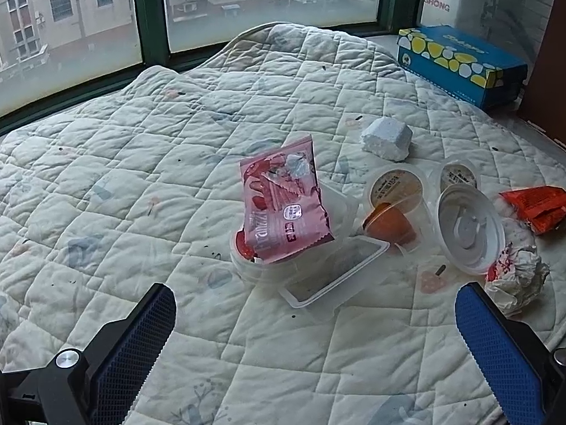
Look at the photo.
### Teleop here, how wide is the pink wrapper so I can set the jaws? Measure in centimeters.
7cm

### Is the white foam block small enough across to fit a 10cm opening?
Yes

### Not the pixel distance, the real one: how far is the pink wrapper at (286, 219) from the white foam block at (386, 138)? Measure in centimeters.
19cm

